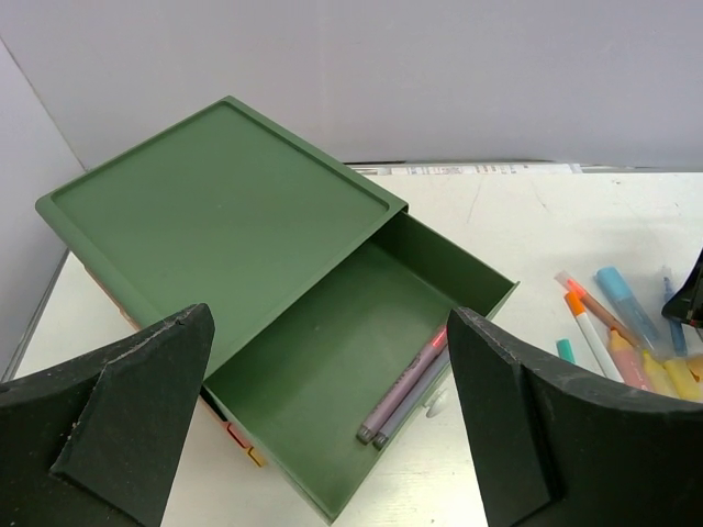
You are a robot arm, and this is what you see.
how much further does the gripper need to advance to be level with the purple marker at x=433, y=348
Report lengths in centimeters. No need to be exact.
Close to 7 centimeters.
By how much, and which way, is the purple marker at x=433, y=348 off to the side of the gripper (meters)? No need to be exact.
Close to 0.07 meters to the right.
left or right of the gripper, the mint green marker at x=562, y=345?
Right for the mint green marker at x=562, y=345.
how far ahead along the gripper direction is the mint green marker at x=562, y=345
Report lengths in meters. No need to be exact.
The mint green marker at x=562, y=345: 0.15 meters.
